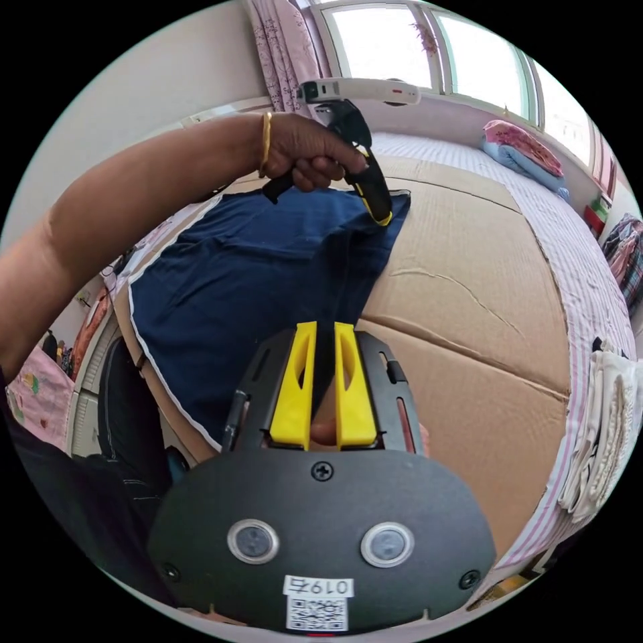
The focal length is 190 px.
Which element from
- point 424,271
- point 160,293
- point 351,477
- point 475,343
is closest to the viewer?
point 351,477

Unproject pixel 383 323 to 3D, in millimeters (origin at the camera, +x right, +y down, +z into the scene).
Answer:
(89, -6, 260)

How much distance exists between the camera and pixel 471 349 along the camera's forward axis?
21.2cm

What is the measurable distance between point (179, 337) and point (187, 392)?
133 millimetres

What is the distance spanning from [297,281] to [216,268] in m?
0.23

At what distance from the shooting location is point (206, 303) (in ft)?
1.17

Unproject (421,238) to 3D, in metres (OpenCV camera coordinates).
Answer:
(0.207, -0.183, 0.331)

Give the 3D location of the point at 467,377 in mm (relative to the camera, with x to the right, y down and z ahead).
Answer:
(192, 66, 198)

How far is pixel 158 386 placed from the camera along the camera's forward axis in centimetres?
29.3

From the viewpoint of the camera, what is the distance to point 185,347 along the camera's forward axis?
0.31 meters

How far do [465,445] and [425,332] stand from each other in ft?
0.53

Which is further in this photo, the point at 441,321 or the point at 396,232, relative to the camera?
the point at 396,232

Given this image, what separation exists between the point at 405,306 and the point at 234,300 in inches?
12.06

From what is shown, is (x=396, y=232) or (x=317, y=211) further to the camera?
(x=317, y=211)

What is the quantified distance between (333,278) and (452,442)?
29.1 centimetres

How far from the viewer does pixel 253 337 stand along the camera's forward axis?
0.950 feet

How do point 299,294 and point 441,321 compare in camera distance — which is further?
point 299,294

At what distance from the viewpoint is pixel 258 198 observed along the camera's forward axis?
0.57 metres

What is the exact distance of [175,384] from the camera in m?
0.28

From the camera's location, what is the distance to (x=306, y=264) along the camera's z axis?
339mm

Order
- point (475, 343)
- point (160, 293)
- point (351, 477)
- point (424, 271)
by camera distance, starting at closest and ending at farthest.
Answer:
point (351, 477) → point (475, 343) → point (424, 271) → point (160, 293)

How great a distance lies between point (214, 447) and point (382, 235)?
1.533 ft

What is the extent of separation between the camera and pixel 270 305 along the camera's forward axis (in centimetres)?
31.2
